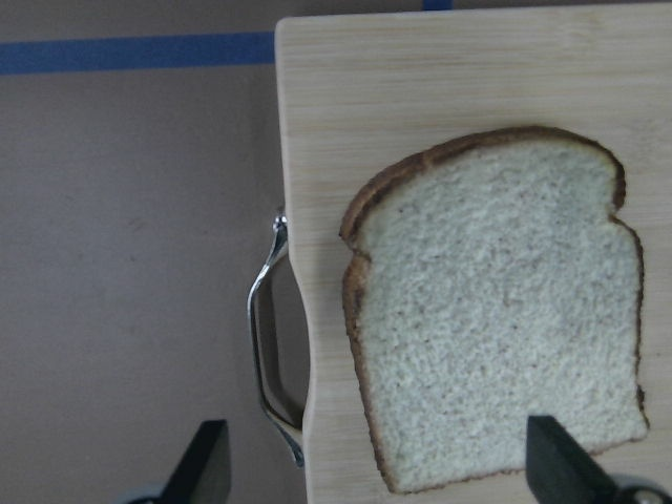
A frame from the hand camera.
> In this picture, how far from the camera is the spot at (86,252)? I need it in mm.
Somewhere near 187 mm.
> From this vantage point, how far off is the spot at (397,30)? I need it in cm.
It's roughly 15.3 cm from the lens.
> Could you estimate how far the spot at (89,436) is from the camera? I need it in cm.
Its depth is about 21.7 cm.
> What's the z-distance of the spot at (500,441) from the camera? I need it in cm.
I'd estimate 20.7 cm.
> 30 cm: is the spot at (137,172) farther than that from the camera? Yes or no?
no
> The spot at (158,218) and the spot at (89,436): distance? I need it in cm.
It comes to 10.9 cm.
